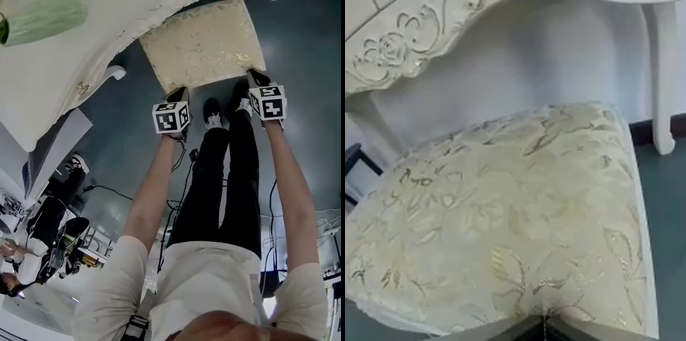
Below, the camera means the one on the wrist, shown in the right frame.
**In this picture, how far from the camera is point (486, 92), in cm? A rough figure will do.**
Around 71 cm.

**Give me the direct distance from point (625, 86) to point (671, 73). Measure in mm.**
Around 166 mm.

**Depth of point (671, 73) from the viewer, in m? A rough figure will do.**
Around 0.50 m.

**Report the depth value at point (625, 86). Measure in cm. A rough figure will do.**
Around 65 cm.

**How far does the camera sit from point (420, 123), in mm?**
Around 778 mm.

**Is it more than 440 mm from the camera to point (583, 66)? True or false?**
True.

